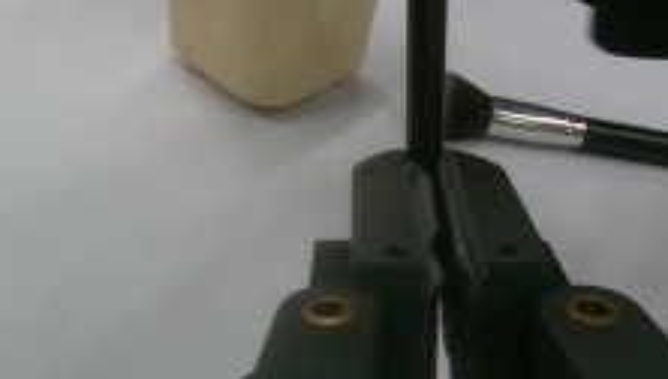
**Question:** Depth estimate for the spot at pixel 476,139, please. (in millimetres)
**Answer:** 323 millimetres

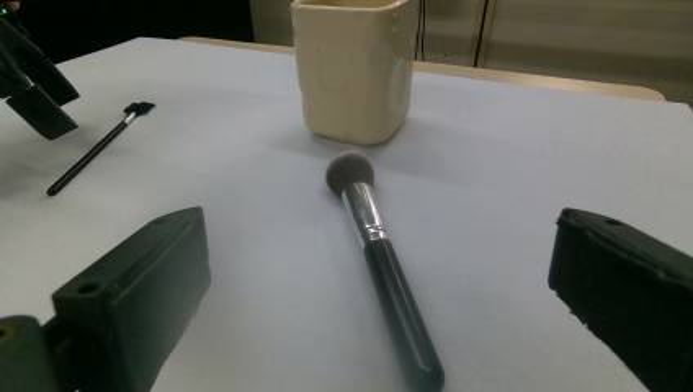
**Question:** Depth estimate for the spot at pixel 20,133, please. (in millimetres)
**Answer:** 356 millimetres

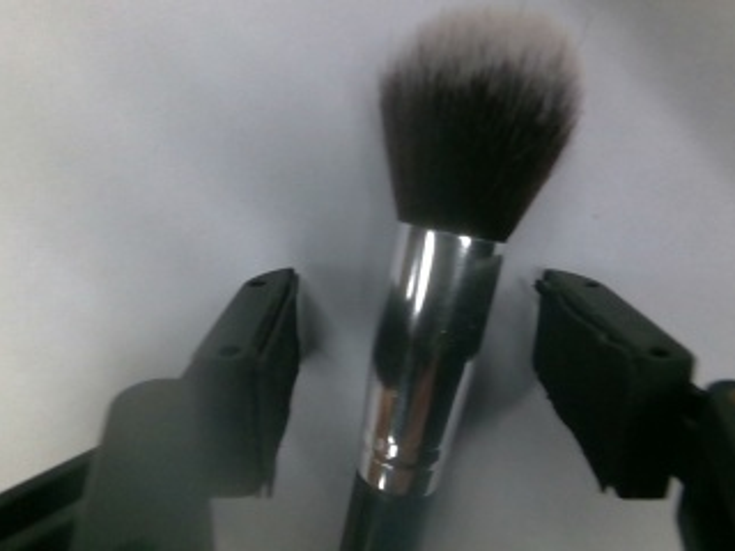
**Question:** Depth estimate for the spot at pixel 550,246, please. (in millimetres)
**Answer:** 105 millimetres

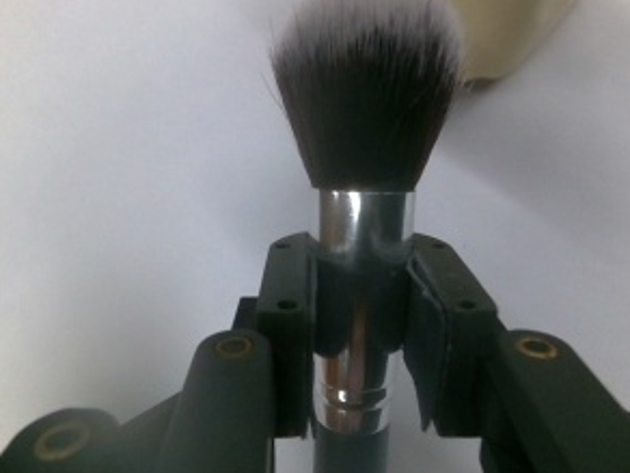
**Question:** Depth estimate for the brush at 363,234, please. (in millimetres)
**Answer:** 80 millimetres

